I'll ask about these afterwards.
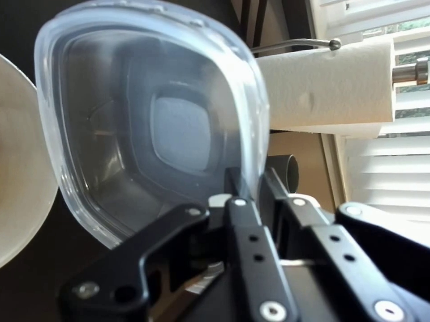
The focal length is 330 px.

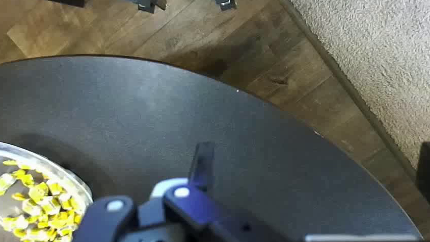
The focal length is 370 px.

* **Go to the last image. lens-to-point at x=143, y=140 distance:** 49.9 cm
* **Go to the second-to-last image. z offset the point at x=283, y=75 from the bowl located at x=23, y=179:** 27.7 cm
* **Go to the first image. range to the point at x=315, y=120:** 55.0 cm
